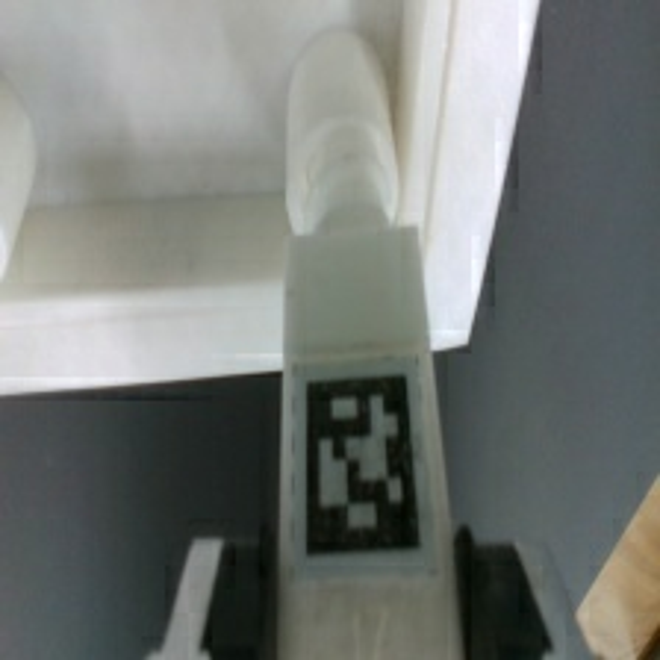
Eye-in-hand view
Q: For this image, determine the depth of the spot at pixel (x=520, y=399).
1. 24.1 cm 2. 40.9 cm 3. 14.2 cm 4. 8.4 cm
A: 1
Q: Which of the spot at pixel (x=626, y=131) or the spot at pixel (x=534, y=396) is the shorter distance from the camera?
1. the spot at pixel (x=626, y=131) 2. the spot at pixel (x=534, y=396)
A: 1
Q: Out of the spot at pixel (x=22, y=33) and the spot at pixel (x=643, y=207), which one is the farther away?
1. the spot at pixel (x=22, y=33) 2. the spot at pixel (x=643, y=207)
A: 2
